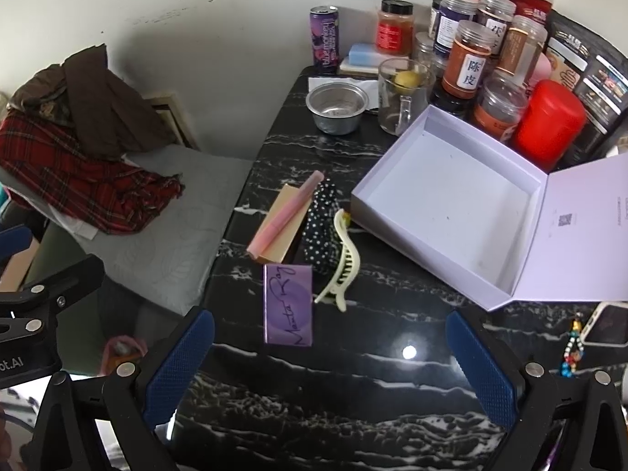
Input: how wide the purple card is? (in mm)
Output: I'd estimate 52 mm.
Input: In three-dimensional space, how far apart are the pink tube at [261, 240] and the purple can at [325, 17]? (in mm)
Output: Close to 428 mm.
Input: When you look at this photo, can you tell me which of the two, the pink tube or the purple can at [325, 17], is positioned farther away from the camera that took it?
Output: It would be the purple can.
Input: How far away from the viewer does the purple card sit? (in mm)
Output: That's 288 mm.
